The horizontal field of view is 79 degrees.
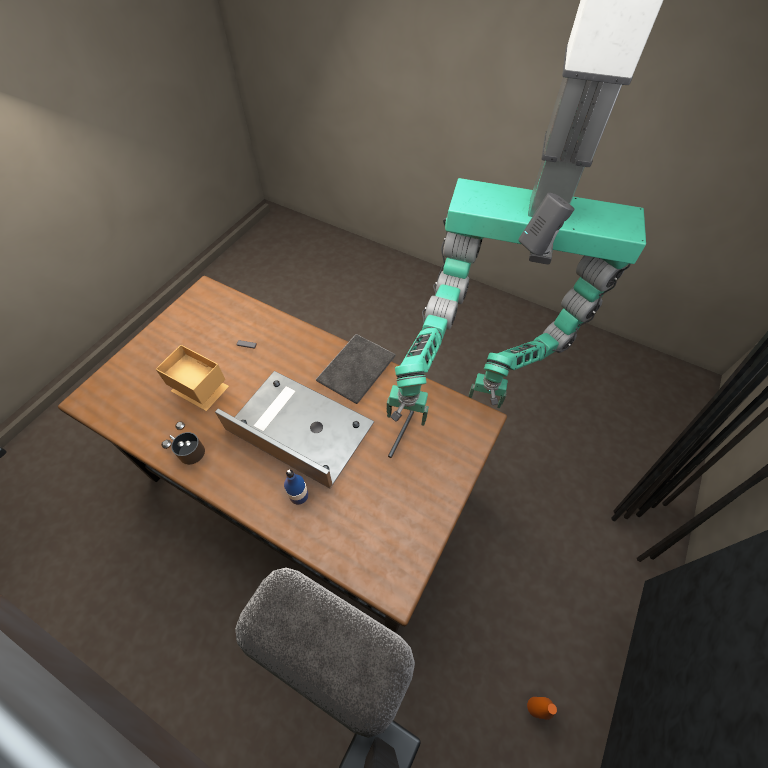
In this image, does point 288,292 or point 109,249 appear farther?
point 288,292

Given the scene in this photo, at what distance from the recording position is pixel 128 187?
8.567ft

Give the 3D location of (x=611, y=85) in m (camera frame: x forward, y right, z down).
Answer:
(1.087, 0.534, -0.700)

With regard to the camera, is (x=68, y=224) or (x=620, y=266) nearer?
(x=620, y=266)

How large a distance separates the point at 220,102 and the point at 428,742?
355.9cm

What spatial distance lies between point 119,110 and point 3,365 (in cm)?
145.3

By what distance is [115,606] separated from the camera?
6.692ft

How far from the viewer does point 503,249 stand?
9.440 ft

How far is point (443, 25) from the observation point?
2.13 metres

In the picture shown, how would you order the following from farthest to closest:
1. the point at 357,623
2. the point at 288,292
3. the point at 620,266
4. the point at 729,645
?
the point at 288,292
the point at 620,266
the point at 729,645
the point at 357,623

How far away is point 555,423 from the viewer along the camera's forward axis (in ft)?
8.41

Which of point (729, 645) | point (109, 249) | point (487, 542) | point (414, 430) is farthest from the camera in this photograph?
point (109, 249)

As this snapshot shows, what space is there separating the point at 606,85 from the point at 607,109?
56 mm

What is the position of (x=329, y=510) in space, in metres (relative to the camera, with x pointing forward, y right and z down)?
(1.533, -0.180, 0.419)

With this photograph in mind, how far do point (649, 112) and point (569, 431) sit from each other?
60.31 inches

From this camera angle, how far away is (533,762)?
5.757ft

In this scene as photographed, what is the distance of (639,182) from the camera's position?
2.21 metres

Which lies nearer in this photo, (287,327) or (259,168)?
(287,327)

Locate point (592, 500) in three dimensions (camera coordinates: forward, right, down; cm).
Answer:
(232.3, 104.6, 58.4)

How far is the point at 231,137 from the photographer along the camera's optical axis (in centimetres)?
311.2

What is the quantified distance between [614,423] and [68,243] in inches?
121.99

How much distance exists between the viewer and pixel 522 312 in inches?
118.84

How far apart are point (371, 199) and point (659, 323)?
195.6 cm
